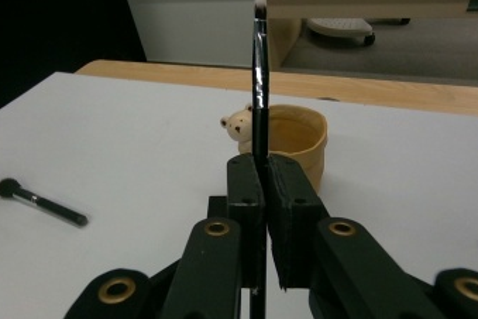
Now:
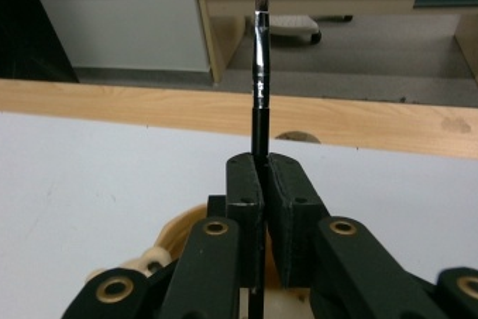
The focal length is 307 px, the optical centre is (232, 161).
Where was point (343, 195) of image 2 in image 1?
[350, 130]
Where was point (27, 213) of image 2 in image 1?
[155, 133]
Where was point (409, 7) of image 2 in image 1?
[462, 10]
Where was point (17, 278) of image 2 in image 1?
[156, 161]
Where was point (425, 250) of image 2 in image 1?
[394, 157]
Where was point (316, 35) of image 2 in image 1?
[370, 38]
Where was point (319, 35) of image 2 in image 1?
[372, 38]
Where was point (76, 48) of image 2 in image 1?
[151, 45]
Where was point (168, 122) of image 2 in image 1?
[239, 89]
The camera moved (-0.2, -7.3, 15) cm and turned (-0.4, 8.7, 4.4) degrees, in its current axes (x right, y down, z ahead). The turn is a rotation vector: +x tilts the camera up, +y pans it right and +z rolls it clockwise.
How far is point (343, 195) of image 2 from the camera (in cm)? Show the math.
Same point in image 1: (350, 130)
Lens distortion: small
Corrected for the turn = (350, 130) rotated by (0.4, -8.7, -4.4) degrees = (297, 122)
Parallax in y = 122 - 195 = -73 px
Pixels from centre = 122 - 161 = -39 px
Depth = (focal length * move down - pixels from centre * move ahead) / parallax = (307 * (-7.3) - (-39) * 15) / (-73) = (-2241.1 - (-585)) / (-73) = -1656.1 / (-73) = 22.7 cm
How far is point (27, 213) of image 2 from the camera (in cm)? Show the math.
Same point in image 1: (155, 133)
Lens distortion: small
Corrected for the turn = (155, 133) rotated by (0.4, -8.7, -4.4) degrees = (101, 137)
Parallax in y = 137 - 213 = -76 px
Pixels from centre = 137 - 161 = -24 px
Depth = (focal length * move down - pixels from centre * move ahead) / parallax = (307 * (-7.3) - (-24) * 15) / (-76) = (-2241.1 - (-360)) / (-76) = -1881.1 / (-76) = 24.8 cm
